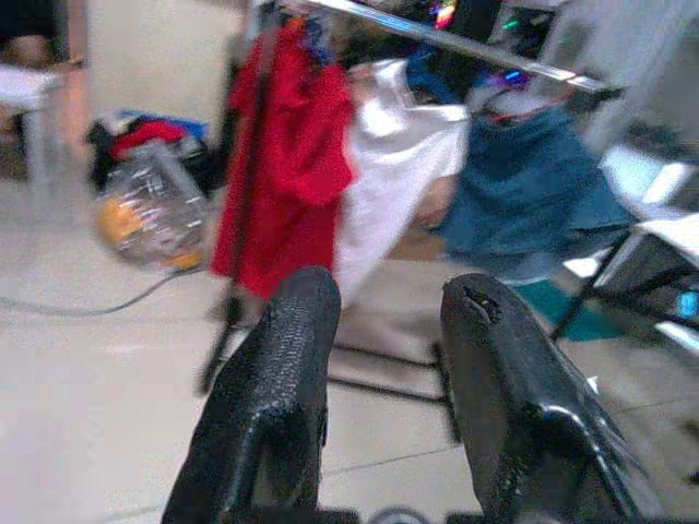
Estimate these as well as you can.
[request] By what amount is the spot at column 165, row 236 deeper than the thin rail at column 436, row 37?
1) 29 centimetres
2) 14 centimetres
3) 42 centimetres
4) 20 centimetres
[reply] 3)
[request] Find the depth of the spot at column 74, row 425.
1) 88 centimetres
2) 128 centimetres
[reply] 1)
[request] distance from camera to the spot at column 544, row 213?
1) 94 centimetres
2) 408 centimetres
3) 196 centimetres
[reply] 1)
